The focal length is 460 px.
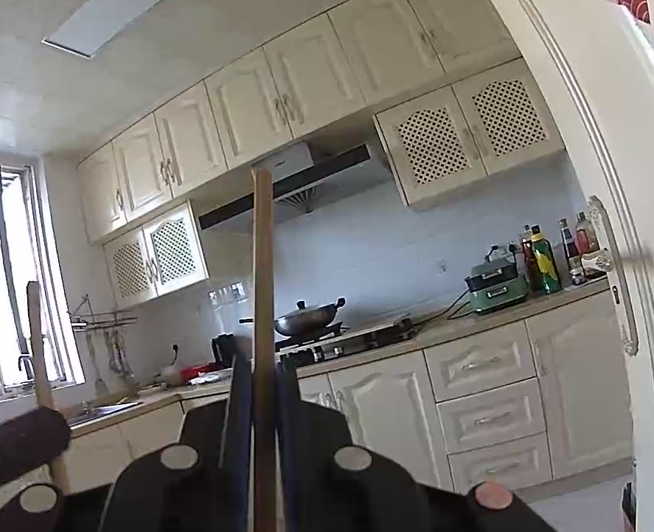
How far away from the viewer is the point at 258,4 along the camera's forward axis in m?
1.74

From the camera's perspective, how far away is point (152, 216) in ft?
7.74

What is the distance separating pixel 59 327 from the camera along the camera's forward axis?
2.16 meters

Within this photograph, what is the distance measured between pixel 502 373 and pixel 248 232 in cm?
155.2

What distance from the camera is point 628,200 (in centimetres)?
50.6

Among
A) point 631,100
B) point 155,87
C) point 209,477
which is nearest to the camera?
point 209,477

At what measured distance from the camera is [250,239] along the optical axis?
2500 mm

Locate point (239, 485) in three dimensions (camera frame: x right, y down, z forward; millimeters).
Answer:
(-15, 40, 75)

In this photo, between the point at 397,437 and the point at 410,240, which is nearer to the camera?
the point at 397,437

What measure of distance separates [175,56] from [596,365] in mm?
2190

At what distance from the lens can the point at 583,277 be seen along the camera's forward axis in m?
1.48

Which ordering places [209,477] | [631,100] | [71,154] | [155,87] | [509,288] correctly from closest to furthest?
1. [209,477]
2. [631,100]
3. [509,288]
4. [155,87]
5. [71,154]

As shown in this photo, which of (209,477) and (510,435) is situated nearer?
(209,477)

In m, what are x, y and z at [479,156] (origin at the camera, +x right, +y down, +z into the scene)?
(0.640, -0.444, 1.782)

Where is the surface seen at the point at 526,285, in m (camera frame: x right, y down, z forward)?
(0.778, 0.079, 1.654)

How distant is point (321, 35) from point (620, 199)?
172.8cm

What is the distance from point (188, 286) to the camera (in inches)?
93.11

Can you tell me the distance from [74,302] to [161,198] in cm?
78.1

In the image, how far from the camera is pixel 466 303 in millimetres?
2027

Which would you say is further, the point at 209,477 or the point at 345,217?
the point at 345,217

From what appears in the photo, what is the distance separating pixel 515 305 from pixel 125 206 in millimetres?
2032

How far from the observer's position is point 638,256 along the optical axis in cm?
51.2

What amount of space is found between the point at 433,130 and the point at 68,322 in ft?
6.80
